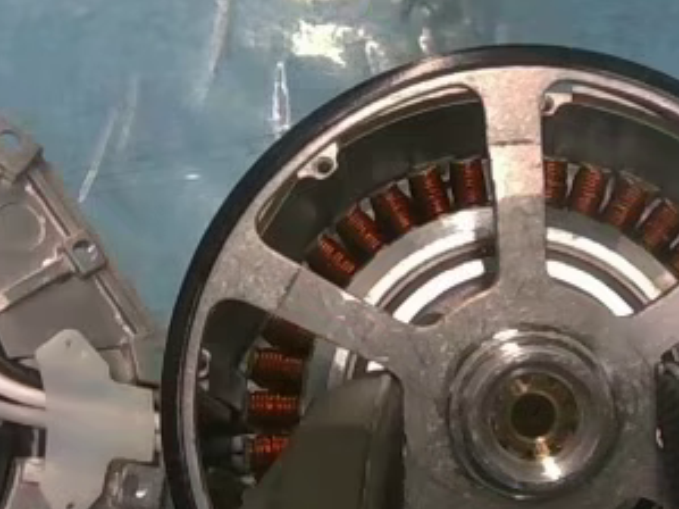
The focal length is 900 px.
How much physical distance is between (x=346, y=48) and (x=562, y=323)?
10.3cm

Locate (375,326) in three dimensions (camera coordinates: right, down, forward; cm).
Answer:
(0.5, 0.9, 11.3)

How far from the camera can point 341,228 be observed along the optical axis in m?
0.12

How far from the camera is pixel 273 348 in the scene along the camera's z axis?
0.12m

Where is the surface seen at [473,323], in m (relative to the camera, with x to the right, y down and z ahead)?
(0.017, 0.009, 0.109)

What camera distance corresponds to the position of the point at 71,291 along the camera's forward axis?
11.9 centimetres

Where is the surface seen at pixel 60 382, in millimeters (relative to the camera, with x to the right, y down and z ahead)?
(-35, 16, 114)

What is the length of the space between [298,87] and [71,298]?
86 millimetres

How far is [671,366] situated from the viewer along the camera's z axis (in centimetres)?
10.1

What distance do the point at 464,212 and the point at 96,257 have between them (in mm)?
49

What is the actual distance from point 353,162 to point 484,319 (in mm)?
29

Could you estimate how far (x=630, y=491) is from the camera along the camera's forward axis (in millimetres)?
104

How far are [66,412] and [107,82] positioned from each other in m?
0.10

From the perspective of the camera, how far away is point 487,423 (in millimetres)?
106

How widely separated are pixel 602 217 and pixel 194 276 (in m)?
0.06

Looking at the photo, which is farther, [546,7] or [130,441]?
[546,7]

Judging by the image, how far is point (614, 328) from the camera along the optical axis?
107mm

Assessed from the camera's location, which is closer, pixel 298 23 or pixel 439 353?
pixel 439 353

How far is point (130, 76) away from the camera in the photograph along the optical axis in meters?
0.20

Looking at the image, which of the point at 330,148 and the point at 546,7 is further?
the point at 546,7

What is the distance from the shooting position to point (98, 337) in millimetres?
118
